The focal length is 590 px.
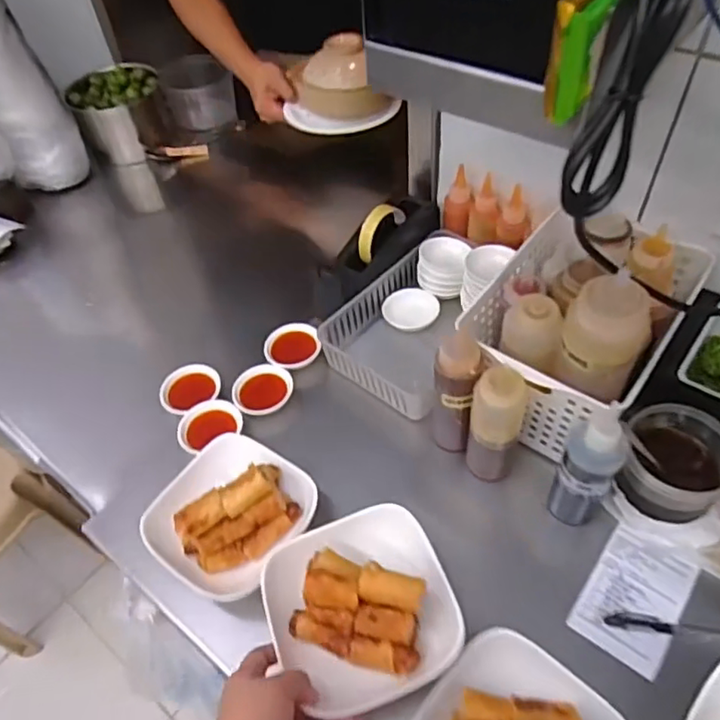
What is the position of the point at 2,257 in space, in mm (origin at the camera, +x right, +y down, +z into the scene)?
(-578, -166, 957)

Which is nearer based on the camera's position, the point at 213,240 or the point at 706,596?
the point at 706,596

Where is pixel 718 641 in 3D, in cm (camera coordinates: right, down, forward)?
(30.7, 24.2, 50.7)

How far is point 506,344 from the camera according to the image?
57.4cm

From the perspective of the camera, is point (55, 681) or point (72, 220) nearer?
point (72, 220)

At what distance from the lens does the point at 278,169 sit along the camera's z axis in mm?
1155

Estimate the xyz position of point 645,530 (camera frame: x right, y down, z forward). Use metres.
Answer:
(0.279, 0.166, 0.577)

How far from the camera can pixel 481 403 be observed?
0.556m

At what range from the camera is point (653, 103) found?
57.9cm

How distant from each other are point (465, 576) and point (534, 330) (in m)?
0.453

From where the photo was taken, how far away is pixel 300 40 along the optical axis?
1.116 metres

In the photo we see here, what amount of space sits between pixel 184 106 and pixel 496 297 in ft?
2.685

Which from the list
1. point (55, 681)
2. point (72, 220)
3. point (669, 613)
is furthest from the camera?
point (55, 681)

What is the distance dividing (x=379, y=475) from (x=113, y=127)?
0.796m

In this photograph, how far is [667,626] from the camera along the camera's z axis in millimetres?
526

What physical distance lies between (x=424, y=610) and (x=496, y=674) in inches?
3.13

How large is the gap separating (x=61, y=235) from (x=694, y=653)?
3.605 feet

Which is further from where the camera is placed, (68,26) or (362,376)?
(68,26)

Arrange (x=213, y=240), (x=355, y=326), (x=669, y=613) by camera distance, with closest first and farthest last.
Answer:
(x=669, y=613) → (x=355, y=326) → (x=213, y=240)

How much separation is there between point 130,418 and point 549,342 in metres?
1.027

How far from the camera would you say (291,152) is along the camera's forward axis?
3.846ft

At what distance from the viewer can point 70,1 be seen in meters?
1.127

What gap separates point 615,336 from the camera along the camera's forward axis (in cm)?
49.7
